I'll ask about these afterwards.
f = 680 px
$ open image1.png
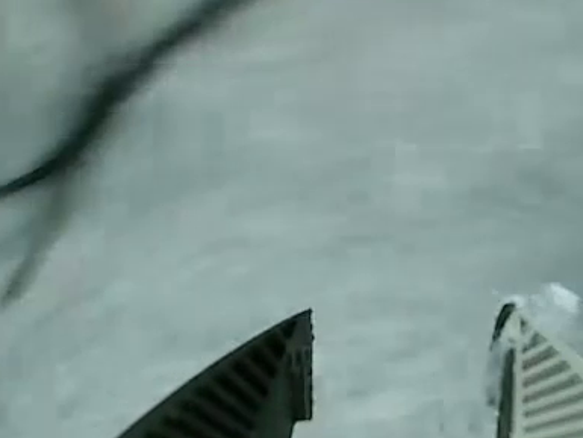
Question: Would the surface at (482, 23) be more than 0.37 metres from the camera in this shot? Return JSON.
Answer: {"answer": false}

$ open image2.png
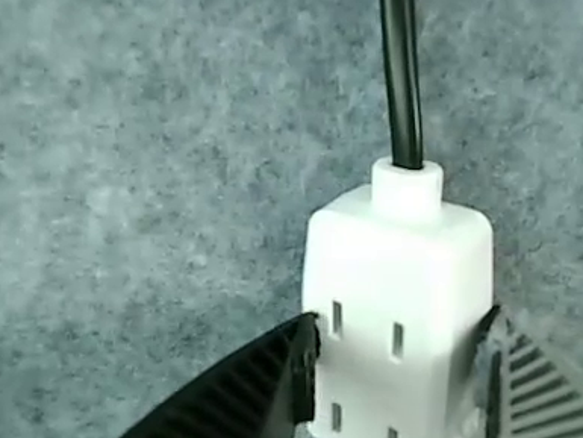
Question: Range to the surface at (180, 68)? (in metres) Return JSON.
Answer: {"answer_m": 0.091}

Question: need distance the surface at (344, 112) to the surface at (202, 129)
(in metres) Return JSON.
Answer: {"answer_m": 0.020}

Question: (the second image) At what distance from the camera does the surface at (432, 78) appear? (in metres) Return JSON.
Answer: {"answer_m": 0.092}

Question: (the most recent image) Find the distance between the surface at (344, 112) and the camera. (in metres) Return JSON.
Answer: {"answer_m": 0.095}

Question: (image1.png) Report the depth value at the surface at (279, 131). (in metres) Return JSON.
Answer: {"answer_m": 0.199}

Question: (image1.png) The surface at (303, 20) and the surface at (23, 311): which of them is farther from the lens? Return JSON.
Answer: {"answer": "surface at (23, 311)"}

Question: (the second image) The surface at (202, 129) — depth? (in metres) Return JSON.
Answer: {"answer_m": 0.095}

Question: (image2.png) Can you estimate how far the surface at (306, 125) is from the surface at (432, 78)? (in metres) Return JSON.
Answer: {"answer_m": 0.018}

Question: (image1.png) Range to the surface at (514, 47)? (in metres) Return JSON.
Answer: {"answer_m": 0.184}

